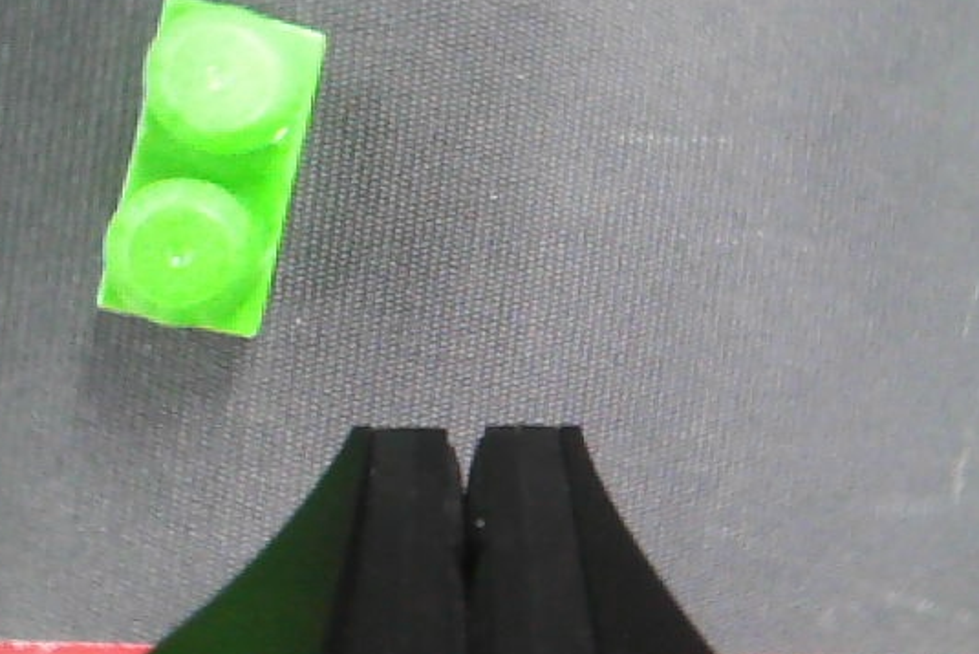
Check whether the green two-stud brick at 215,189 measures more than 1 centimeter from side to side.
yes
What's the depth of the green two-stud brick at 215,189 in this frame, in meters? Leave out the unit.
0.173
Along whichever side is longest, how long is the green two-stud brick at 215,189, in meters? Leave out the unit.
0.061
